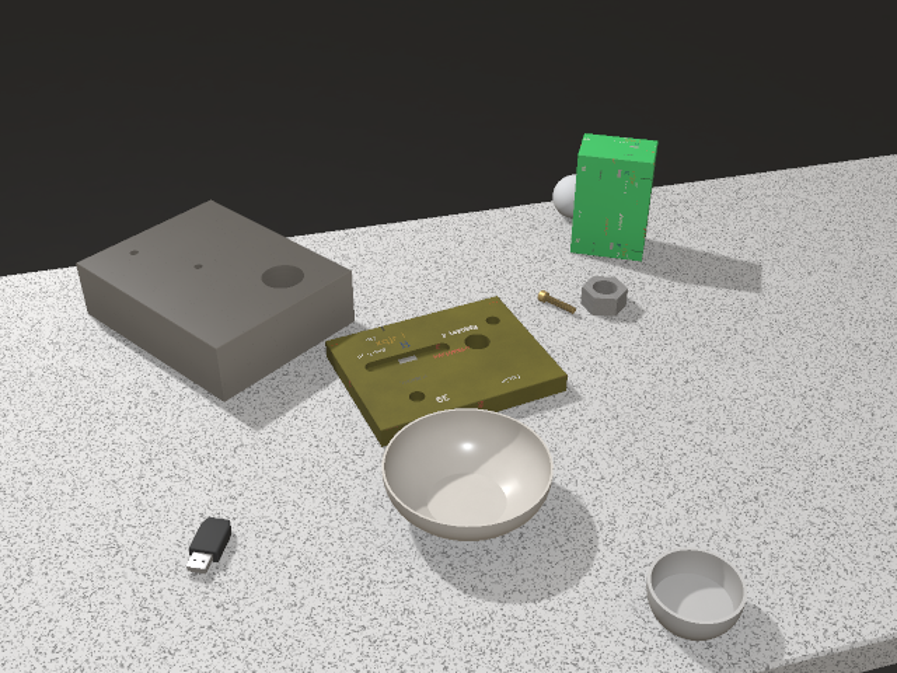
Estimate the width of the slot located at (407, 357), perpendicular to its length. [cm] 1.2 centimeters
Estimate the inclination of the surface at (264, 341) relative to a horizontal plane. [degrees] 90 degrees
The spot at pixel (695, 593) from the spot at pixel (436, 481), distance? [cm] 18.1 centimeters
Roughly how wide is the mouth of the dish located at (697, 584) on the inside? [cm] 5.2 centimeters
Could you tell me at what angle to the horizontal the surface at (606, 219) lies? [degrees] 90 degrees
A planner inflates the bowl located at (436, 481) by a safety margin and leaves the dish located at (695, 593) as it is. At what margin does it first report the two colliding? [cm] 7.5 centimeters
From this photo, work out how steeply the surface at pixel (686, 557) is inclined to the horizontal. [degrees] 83 degrees
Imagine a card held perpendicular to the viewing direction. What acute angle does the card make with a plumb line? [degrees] 36 degrees
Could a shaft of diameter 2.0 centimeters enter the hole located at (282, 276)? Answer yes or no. Yes
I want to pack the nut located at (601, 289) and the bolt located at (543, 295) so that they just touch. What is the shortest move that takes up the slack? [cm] 1.1 centimeters
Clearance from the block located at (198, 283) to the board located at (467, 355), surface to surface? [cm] 1.7 centimeters
